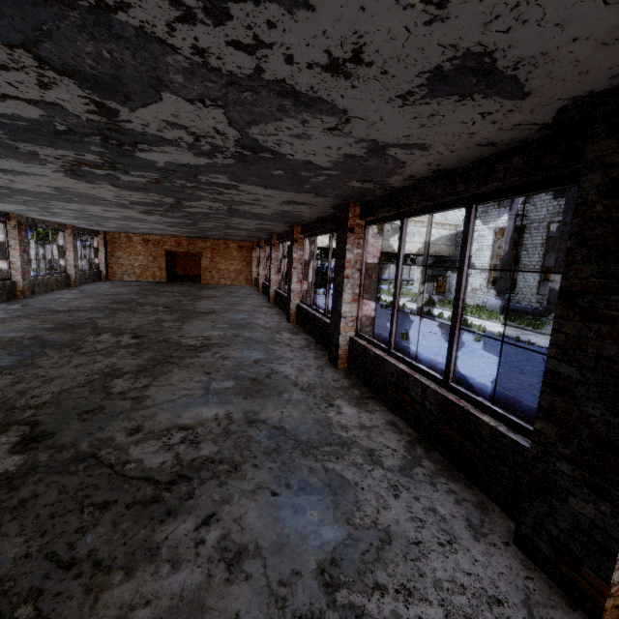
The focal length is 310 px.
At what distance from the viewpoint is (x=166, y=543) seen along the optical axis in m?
2.28

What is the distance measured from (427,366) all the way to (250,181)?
521cm

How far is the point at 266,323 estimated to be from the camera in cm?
1010

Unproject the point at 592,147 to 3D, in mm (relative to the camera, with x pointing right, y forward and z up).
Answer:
(1793, 1962, 1027)

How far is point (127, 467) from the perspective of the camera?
120 inches

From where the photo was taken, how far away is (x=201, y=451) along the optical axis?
3371mm

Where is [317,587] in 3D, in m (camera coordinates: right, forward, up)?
(0.05, 2.04, -1.83)

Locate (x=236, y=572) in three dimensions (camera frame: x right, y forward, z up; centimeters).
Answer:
(-50, 210, -178)

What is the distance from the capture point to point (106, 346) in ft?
22.2

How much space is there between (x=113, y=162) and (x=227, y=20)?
11.0 ft

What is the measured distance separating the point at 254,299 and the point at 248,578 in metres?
14.0

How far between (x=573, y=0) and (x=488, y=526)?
338cm

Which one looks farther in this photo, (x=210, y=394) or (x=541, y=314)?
(x=541, y=314)

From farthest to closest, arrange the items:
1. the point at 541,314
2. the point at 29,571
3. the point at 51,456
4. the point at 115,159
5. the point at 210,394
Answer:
the point at 541,314 → the point at 210,394 → the point at 115,159 → the point at 51,456 → the point at 29,571

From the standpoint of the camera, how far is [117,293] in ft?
48.9

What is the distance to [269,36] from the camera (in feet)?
5.05

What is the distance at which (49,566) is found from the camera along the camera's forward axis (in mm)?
2068

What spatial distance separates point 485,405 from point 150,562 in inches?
123

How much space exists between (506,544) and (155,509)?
2.85 m

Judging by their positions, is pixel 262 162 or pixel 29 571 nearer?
pixel 29 571

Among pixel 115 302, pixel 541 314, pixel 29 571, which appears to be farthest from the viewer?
pixel 541 314

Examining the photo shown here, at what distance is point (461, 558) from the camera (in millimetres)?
2299
